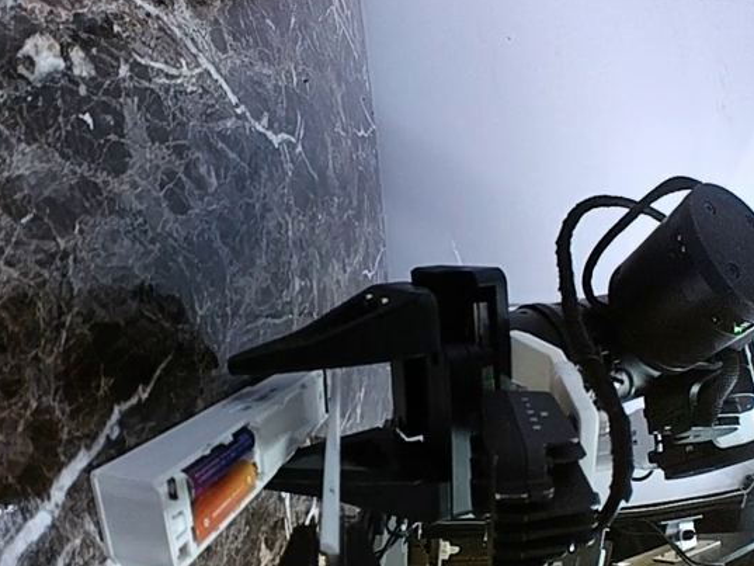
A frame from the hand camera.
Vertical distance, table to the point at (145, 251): 0 millimeters.
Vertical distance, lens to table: 88 millimeters.
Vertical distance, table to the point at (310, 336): 39 millimeters.
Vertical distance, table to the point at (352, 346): 54 millimeters.
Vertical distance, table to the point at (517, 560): 104 millimeters.
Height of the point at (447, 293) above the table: 87 millimeters.
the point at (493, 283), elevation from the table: 104 millimeters.
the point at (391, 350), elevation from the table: 67 millimeters.
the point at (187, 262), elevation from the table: 0 millimeters.
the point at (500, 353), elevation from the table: 106 millimeters.
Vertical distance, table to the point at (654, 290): 169 millimeters.
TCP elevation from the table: 63 millimeters.
